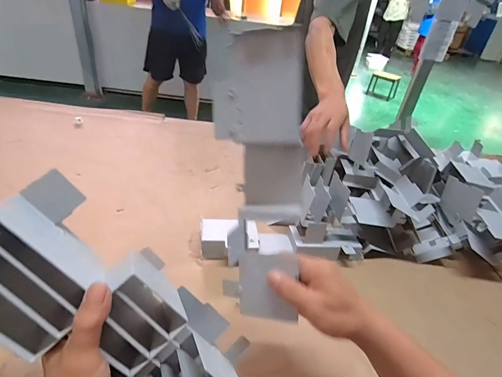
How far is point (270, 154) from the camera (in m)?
0.34
